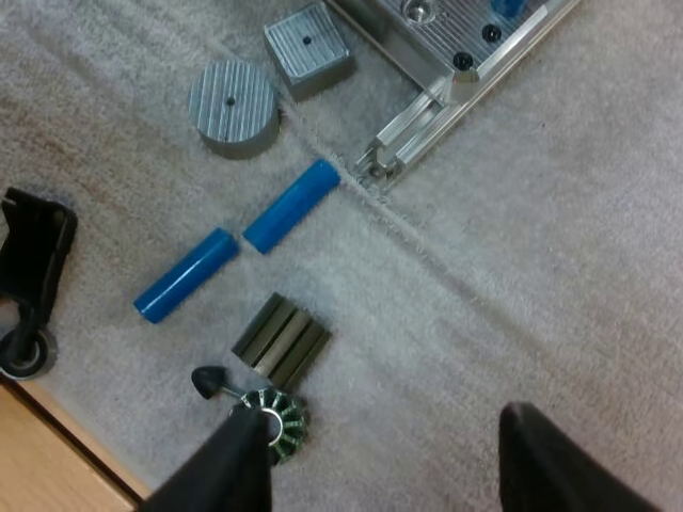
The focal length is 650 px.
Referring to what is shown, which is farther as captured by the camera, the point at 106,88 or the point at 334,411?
the point at 106,88

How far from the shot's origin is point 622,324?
0.378m

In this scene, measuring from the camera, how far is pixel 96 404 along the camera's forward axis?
14.39 inches

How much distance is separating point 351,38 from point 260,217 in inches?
4.97

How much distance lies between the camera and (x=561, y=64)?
40.4 cm

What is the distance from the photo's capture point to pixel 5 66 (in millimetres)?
396

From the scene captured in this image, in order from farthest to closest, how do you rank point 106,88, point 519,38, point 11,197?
point 106,88 → point 11,197 → point 519,38

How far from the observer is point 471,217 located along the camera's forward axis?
0.388 metres

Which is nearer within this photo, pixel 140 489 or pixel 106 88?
pixel 140 489

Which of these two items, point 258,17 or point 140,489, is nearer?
point 140,489

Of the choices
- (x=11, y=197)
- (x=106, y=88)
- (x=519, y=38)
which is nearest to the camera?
(x=519, y=38)

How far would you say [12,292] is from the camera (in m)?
0.360

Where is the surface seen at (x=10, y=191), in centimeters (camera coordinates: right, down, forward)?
(-19.3, -4.3, 37.1)

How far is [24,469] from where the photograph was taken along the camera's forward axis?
36.0cm

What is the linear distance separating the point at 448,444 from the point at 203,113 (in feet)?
0.757

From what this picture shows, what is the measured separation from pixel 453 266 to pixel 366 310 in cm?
5.7

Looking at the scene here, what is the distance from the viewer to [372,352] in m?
0.373

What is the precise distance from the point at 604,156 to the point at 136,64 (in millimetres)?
289

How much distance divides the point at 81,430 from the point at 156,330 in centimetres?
6.8

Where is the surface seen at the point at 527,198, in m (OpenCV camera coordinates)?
(0.106, -0.041, 0.390)

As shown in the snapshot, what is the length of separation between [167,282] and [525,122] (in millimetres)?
233

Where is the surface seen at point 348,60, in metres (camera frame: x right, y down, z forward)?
(-0.001, -0.119, 0.376)

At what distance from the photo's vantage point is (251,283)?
37.9cm
